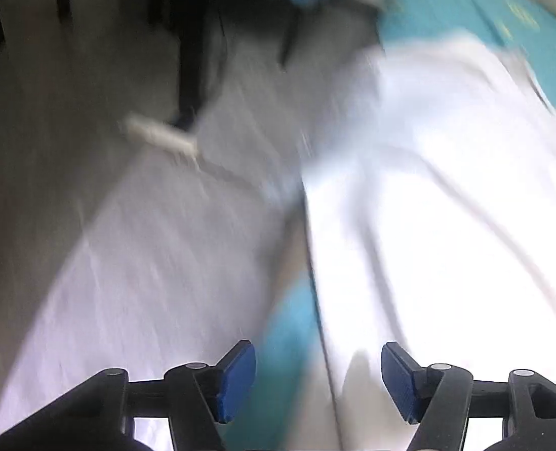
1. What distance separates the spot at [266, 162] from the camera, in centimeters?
Around 77.5 cm.
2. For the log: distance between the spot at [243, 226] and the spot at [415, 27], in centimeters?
45.0 cm
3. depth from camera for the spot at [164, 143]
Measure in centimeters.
Roughly 70.2 cm from the viewpoint.
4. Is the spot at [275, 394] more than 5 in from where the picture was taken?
Yes.
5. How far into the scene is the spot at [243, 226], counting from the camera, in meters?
About 0.696 m from the camera.
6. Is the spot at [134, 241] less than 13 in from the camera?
No.
